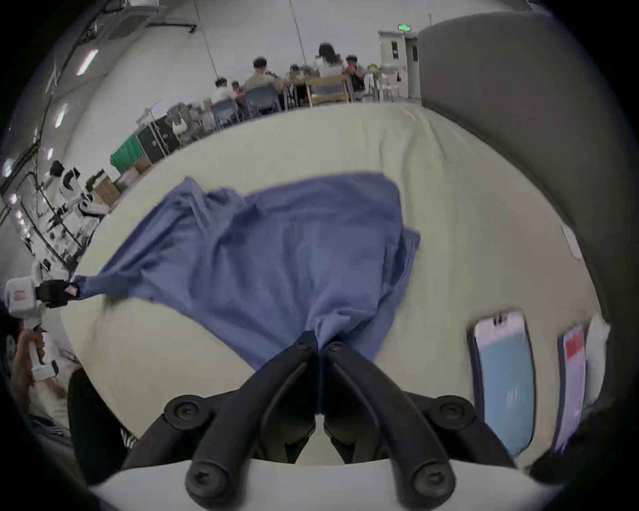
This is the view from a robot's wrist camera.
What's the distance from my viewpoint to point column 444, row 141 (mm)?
384mm
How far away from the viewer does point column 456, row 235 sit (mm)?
201mm
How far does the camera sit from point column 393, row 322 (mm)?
154mm
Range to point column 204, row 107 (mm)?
2709mm
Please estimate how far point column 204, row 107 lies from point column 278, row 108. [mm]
2021mm
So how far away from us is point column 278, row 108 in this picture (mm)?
2335mm
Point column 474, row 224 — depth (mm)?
206mm
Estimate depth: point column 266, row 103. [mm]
2199mm
